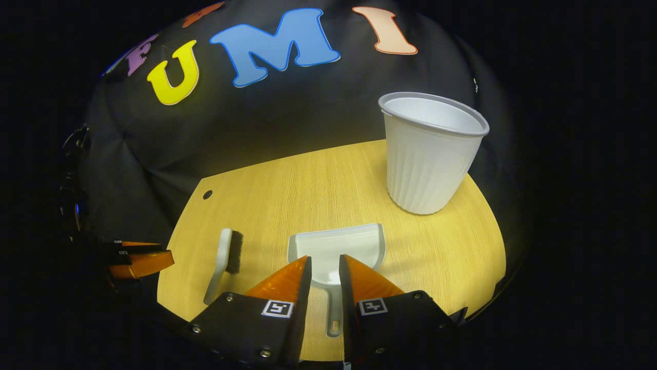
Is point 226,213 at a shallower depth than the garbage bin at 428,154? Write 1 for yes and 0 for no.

0

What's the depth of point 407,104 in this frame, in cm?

Around 32.7 centimetres.

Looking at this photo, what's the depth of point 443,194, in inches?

Around 11.6 inches.

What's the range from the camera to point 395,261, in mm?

Around 294 millimetres.

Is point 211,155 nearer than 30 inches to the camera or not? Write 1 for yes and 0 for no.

1

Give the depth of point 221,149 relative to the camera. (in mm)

Around 507 millimetres.

